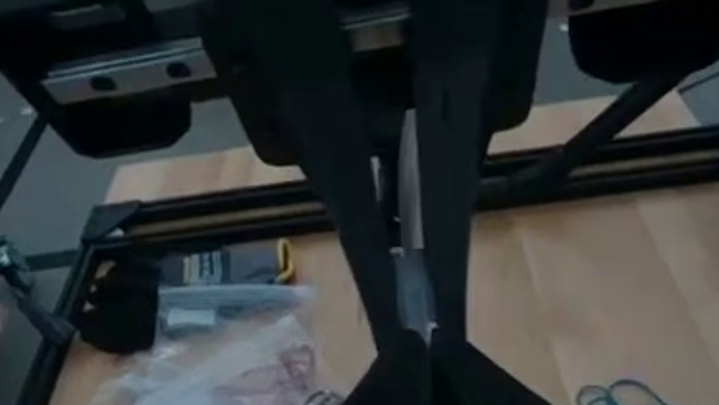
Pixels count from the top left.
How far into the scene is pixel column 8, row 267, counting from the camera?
163.4 centimetres.
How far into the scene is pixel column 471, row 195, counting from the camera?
12.0 centimetres.
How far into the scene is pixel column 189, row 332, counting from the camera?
59.8 centimetres.
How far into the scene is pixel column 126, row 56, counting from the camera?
15.7 centimetres.
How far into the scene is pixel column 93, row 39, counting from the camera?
15.5 centimetres.
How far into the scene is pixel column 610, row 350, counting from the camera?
52.9 centimetres.
